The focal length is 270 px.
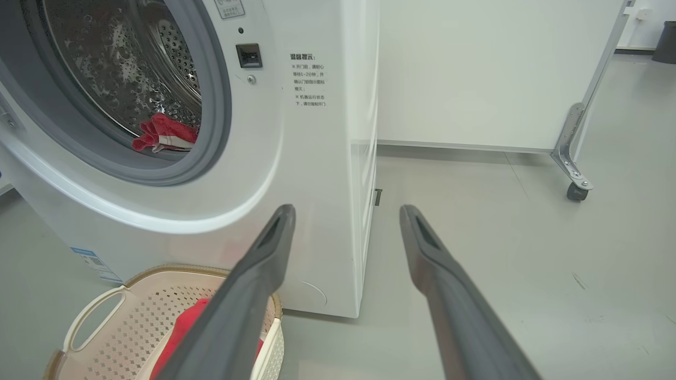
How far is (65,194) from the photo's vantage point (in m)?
0.39

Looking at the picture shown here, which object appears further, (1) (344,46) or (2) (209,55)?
(2) (209,55)

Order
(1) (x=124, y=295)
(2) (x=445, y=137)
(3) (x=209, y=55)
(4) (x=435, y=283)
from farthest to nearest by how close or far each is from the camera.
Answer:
(2) (x=445, y=137)
(1) (x=124, y=295)
(3) (x=209, y=55)
(4) (x=435, y=283)

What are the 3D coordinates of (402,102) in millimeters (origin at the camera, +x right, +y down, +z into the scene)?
(193, -264, 825)

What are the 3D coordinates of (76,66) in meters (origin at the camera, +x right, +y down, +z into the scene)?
(-0.395, -0.187, 0.398)

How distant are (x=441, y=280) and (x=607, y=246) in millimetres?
821

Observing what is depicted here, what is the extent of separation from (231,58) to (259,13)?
0.05 meters

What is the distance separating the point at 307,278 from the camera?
16.68 inches

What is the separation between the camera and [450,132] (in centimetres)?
85.9

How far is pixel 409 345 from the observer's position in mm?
455

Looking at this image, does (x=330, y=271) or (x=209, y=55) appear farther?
(x=330, y=271)

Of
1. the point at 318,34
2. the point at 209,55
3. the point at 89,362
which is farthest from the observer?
the point at 89,362

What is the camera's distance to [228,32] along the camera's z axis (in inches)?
9.64

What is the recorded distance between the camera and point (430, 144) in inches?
35.24

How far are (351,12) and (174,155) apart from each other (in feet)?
1.03

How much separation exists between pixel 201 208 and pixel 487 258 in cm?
59.7

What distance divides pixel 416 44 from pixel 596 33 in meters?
0.42

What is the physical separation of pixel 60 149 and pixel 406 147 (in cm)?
93.7

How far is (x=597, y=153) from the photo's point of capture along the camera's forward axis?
94.8 centimetres

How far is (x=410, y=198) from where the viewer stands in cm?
78.3

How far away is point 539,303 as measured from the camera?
1.664 feet

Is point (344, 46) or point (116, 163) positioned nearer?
point (344, 46)

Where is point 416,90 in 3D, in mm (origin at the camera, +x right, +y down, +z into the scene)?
(226, -289, 799)
